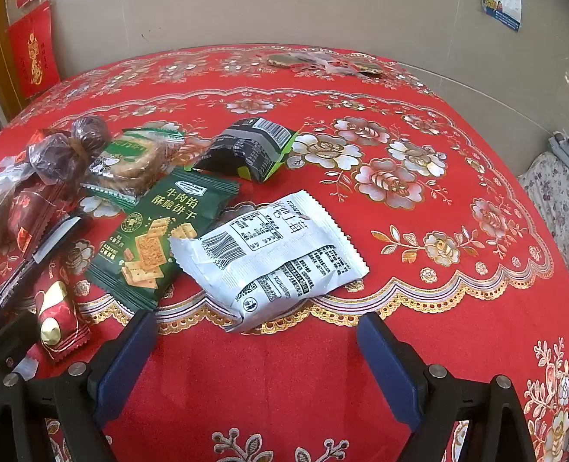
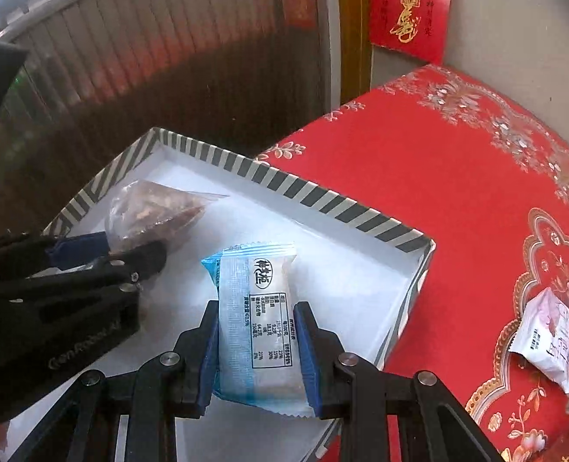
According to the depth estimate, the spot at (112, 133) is 28 cm from the camera.
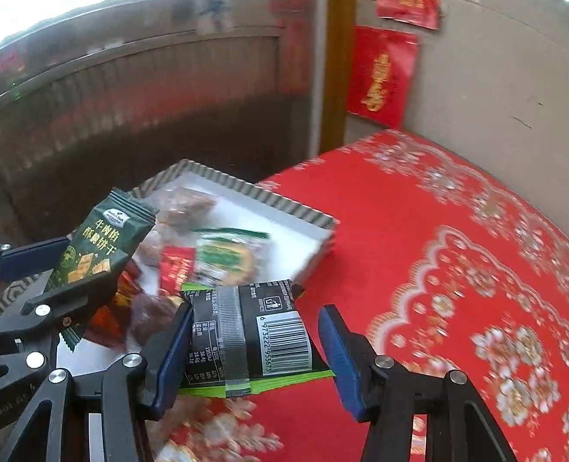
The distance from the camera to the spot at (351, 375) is 7 cm.
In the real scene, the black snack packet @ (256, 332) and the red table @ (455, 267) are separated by 27 cm, point to point.
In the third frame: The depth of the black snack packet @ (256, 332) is 9 cm.
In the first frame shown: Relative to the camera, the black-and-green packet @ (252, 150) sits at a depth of 15 cm.
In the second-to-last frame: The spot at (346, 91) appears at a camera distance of 54 cm.
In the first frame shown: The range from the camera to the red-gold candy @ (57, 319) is 9 cm.
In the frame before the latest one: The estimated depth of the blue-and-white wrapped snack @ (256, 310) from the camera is 11 cm.
